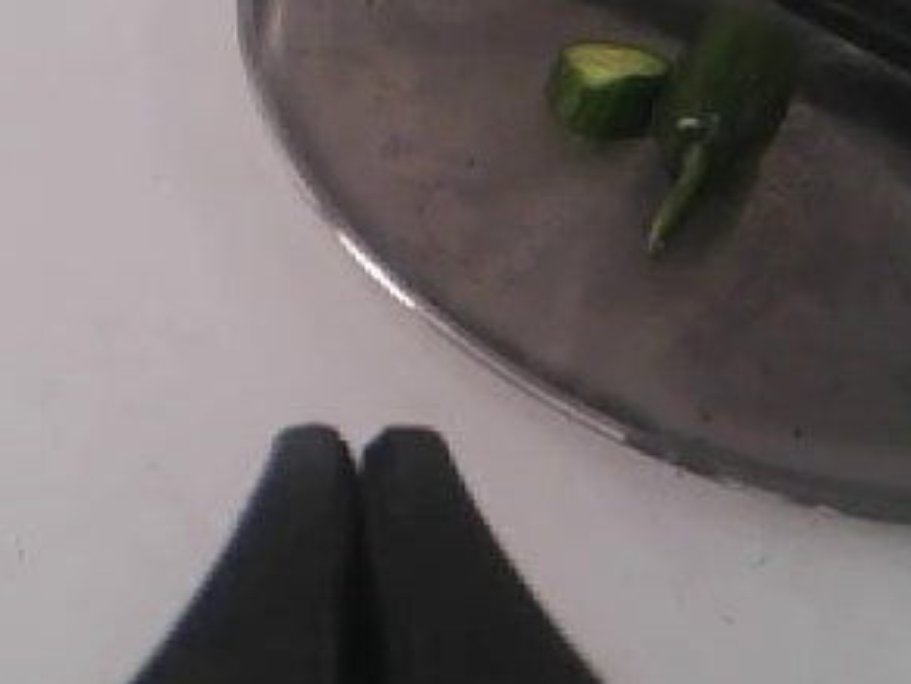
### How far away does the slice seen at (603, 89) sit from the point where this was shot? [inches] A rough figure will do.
13 in.

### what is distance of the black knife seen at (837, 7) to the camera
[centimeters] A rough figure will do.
That's 35 cm.

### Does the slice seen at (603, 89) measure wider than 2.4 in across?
no

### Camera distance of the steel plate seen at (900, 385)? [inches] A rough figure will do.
It's about 12 in away.

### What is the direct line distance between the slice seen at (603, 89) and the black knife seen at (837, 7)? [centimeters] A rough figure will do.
About 6 cm.

